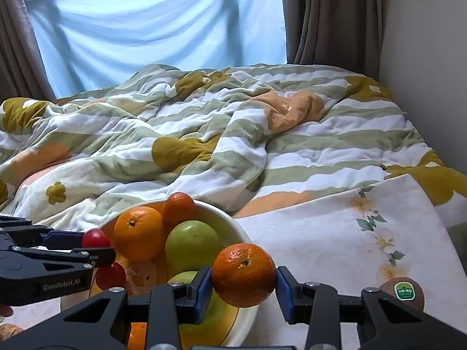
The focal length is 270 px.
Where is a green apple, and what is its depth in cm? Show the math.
Pixel: (192, 245)
Endpoints: (165, 253), (219, 237)
Size in pixels = sqrt((219 - 165)^2 + (253 - 237)^2) = 56 px
Physical size: about 5.1 cm
Distance = focal length * physical size / size in pixels = 270 * 5.1 / 56 = 24.6 cm
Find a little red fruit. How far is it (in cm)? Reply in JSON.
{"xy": [113, 275], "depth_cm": 23.9}
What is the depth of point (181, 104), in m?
0.912
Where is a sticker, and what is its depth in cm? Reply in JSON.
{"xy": [405, 290], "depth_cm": 19.0}
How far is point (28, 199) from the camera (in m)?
0.592
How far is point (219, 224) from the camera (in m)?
0.267
